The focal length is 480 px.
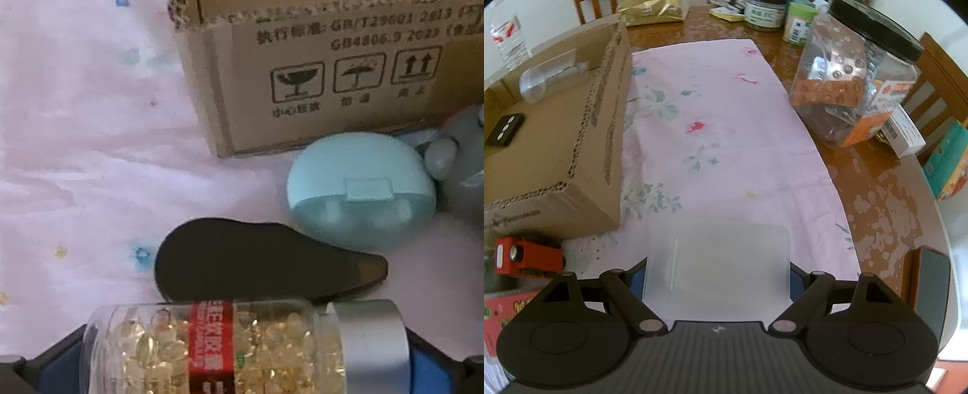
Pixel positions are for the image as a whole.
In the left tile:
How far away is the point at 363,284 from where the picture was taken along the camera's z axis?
16.7 centimetres

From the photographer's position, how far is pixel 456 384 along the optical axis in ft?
0.308

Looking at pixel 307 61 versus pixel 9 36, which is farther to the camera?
pixel 9 36

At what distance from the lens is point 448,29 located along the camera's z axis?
15.6 centimetres

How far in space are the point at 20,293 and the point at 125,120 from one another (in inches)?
3.77

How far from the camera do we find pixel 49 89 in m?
0.239

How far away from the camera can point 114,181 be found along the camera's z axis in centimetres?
20.7

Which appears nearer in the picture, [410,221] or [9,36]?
[410,221]

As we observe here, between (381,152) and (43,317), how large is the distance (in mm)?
151

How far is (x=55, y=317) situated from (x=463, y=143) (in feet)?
0.568

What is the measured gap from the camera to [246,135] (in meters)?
0.195

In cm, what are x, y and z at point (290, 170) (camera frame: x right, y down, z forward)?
(2.1, -1.2, 20.4)

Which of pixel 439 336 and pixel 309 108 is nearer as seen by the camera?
pixel 439 336

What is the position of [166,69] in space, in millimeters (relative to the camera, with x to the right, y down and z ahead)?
(-40, -67, 240)

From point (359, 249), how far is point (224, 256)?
0.166ft

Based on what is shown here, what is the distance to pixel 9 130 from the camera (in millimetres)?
226

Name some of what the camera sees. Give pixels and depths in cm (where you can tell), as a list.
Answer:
- clear capsule bottle (226, 375)
- light blue case (360, 191): 17.2 cm
- black case (251, 259): 17.3 cm
- open cardboard box (379, 44): 16.1 cm

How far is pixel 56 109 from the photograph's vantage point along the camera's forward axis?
231 mm
